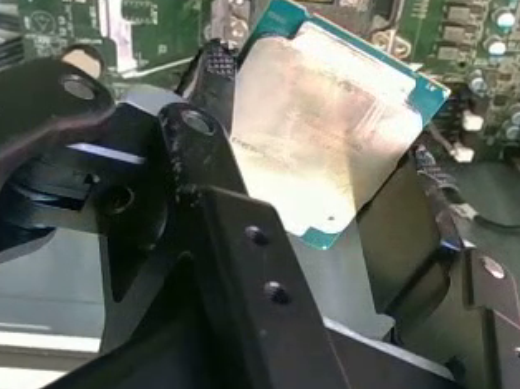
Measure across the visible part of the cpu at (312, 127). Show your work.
Real size ≈ 4.0 cm
Opposite edges: (236, 84), (391, 173)
Size in pixels = √((391 − 236)² + (173 − 84)²) = 179 px
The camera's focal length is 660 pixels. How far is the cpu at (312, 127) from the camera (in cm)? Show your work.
Distance from the camera = focal length × real size ÷ size in pixels = 660 × 4.0 ÷ 179 = 14.7 cm
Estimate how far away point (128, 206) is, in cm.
11.0
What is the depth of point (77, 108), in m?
0.10
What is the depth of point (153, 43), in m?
0.33
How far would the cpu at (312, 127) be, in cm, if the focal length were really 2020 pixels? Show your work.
Distance from the camera = focal length × real size ÷ size in pixels = 2020 × 4.0 ÷ 179 = 45.1 cm
